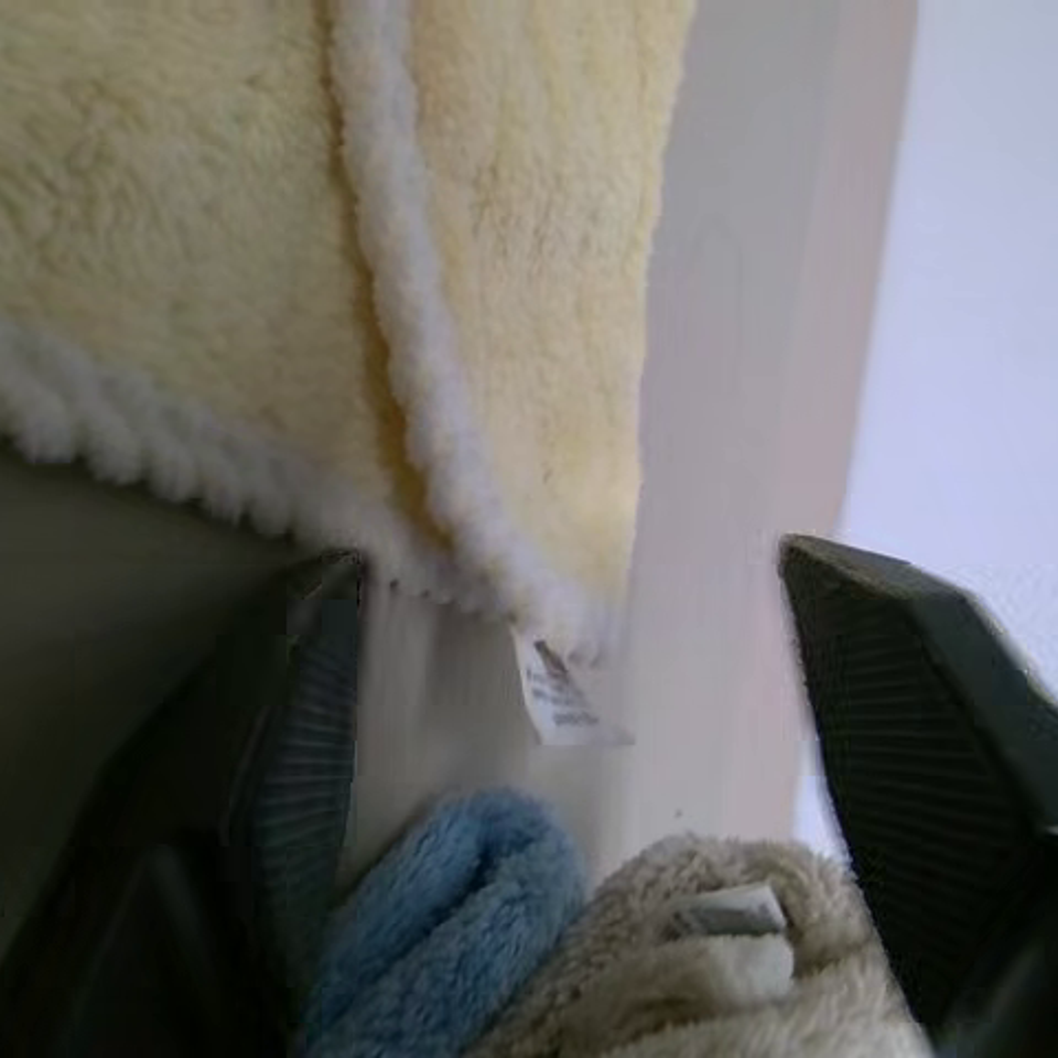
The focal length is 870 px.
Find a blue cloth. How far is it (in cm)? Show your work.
Position in the image: (444, 904)
Edges: (362, 881), (504, 1007)
Size in the image = √((504 − 362)² + (1007 − 881)²) = 190 px
True size ≈ 2.0 cm
Distance = focal length × true size / size in the image = 870 × 2.0 / 190 = 9.2 cm
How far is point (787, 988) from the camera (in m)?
0.09
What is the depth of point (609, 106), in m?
0.13
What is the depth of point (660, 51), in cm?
14.5
